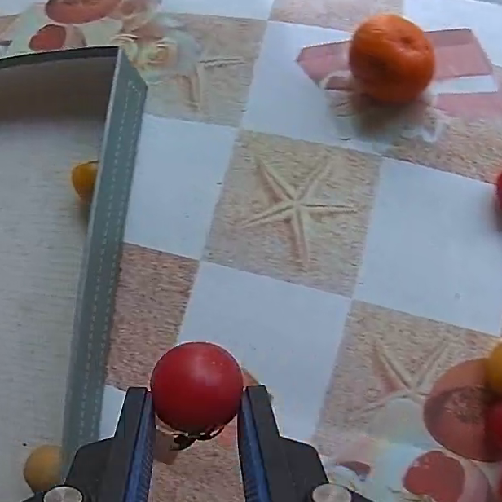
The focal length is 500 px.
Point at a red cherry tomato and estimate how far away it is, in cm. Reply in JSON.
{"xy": [198, 385], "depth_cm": 11.3}
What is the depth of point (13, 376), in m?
0.223
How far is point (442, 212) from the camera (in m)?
0.189
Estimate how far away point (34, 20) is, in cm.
26.8
